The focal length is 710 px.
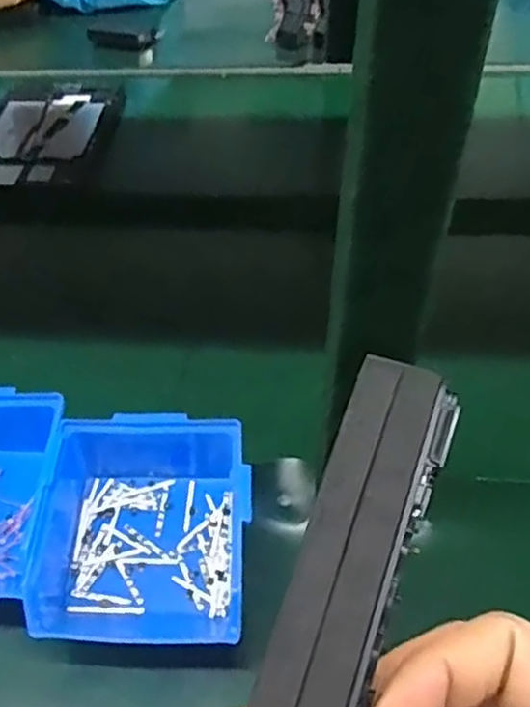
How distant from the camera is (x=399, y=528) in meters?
0.182

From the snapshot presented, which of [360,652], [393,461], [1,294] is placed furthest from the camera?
[1,294]

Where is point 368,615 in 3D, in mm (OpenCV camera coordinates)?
(25, 64, 173)

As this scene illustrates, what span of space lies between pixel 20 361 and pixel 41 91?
466mm

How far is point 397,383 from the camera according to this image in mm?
198

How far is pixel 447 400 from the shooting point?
199 mm

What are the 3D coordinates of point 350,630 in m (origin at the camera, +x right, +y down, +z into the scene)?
(0.020, 0.067, 0.172)

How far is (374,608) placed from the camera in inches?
6.85

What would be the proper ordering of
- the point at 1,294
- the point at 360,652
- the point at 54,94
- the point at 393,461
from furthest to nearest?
the point at 54,94
the point at 1,294
the point at 393,461
the point at 360,652

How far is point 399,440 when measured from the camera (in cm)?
19.2

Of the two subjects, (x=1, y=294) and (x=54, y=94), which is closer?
(x=1, y=294)

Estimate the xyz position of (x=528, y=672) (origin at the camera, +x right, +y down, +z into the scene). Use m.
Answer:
(0.064, 0.078, 0.178)

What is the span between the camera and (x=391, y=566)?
179 mm

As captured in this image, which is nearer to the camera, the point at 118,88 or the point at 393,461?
the point at 393,461

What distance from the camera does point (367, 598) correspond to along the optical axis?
0.574 ft

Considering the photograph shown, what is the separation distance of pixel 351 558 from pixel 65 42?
3.812ft

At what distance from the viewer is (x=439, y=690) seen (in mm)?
174

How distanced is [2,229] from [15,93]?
10.20 inches

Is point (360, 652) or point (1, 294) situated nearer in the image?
point (360, 652)

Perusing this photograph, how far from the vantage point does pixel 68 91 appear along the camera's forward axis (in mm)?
918

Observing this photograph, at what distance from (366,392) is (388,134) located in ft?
0.431

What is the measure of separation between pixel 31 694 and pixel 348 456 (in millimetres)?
313

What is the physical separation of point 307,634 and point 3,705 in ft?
1.005
